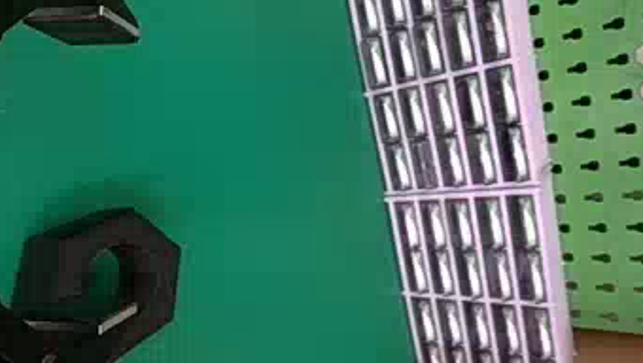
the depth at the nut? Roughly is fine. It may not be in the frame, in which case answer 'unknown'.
about 28 cm
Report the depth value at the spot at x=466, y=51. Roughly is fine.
about 53 cm
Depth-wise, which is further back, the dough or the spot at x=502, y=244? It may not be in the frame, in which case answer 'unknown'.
unknown
